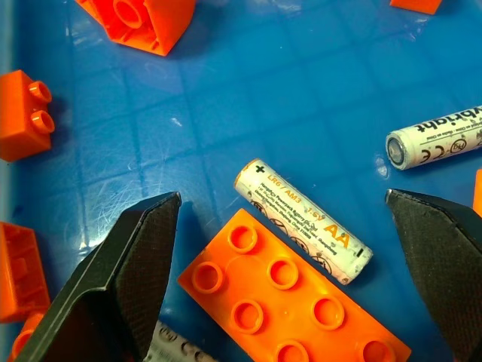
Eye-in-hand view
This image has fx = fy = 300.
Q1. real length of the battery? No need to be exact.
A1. 49 mm

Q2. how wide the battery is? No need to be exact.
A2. 14 mm

